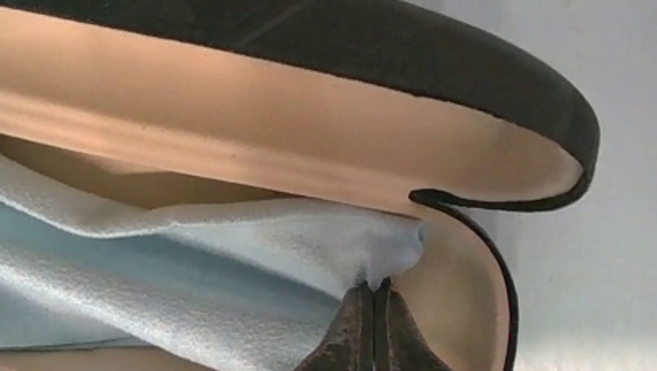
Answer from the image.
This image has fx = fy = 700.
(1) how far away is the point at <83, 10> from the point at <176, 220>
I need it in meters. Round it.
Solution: 0.06 m
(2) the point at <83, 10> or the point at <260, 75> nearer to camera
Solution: the point at <83, 10>
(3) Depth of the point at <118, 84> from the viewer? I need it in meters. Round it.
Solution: 0.14 m
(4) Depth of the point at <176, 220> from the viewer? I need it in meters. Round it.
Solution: 0.15 m
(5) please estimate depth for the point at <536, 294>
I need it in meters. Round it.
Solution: 0.15 m
